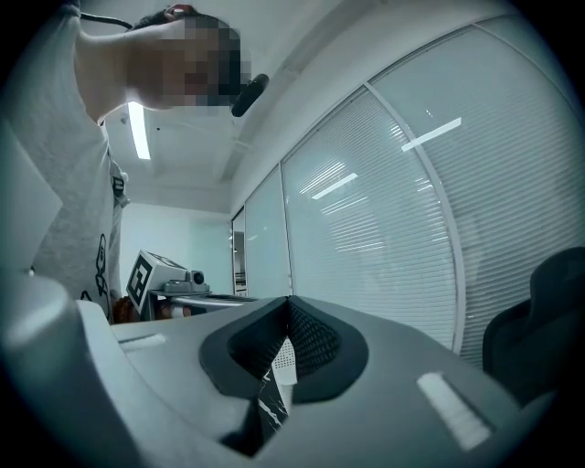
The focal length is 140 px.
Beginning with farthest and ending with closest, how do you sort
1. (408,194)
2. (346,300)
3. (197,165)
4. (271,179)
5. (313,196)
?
(197,165)
(271,179)
(313,196)
(346,300)
(408,194)

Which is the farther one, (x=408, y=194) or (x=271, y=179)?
(x=271, y=179)

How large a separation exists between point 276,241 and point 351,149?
1057 mm

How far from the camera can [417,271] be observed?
1.603 ft

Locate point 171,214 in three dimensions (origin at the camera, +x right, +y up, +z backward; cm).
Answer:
(-247.2, 34.0, -231.9)

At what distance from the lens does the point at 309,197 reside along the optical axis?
43.39 inches

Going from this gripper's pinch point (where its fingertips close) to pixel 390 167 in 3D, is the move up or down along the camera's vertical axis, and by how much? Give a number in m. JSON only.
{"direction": "up", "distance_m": 0.390}

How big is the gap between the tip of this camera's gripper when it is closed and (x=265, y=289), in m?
1.60

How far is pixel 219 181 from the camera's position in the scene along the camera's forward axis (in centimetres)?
309.6

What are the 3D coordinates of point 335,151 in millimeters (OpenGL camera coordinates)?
(329, 586, -910)

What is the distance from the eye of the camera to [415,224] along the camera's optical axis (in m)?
0.51

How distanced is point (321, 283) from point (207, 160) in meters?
3.18

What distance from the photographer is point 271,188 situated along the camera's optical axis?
5.268ft

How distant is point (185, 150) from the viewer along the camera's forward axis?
2.10 meters

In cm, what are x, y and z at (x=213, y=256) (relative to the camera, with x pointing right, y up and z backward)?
(-162.4, -53.5, -264.3)

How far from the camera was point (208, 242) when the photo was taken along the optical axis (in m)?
2.65

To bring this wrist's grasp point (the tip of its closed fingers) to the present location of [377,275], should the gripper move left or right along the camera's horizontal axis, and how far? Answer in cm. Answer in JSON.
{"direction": "right", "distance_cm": 46.6}

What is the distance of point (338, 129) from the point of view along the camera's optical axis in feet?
2.91

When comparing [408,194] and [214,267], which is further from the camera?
[214,267]

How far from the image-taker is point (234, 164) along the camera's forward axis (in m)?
2.81

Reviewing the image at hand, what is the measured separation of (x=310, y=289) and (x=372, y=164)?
95.5cm

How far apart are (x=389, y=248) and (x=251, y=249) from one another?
1686 millimetres

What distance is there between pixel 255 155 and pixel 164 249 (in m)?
2.46

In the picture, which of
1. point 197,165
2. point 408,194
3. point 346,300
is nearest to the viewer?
point 408,194

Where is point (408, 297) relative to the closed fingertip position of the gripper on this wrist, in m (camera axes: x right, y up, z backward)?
(0.561, -0.264, -0.395)

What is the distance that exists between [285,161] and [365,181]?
3.211 ft
